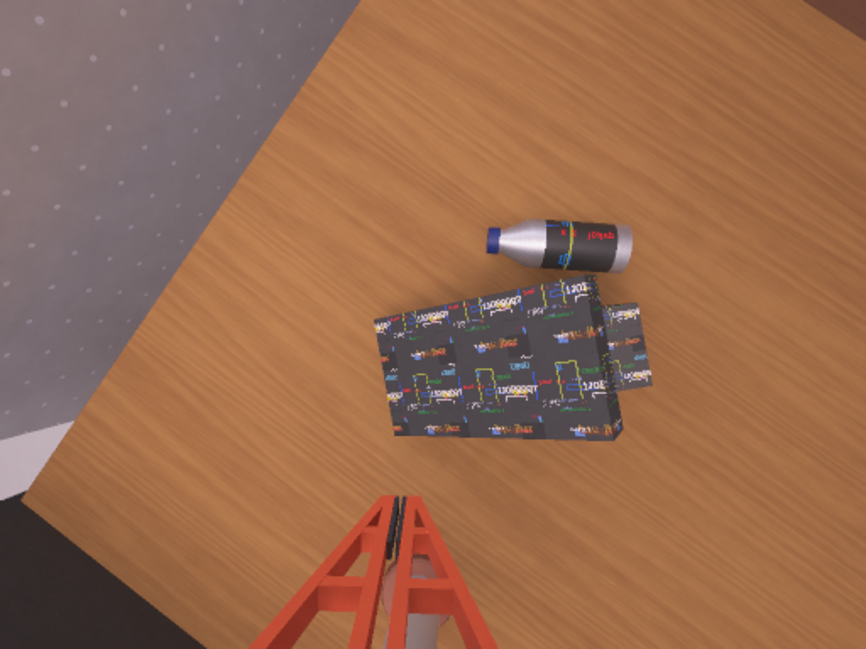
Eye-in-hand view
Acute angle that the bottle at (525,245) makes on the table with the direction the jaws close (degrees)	3
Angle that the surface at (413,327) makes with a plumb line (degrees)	57
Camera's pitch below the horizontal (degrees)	86
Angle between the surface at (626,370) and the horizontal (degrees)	0
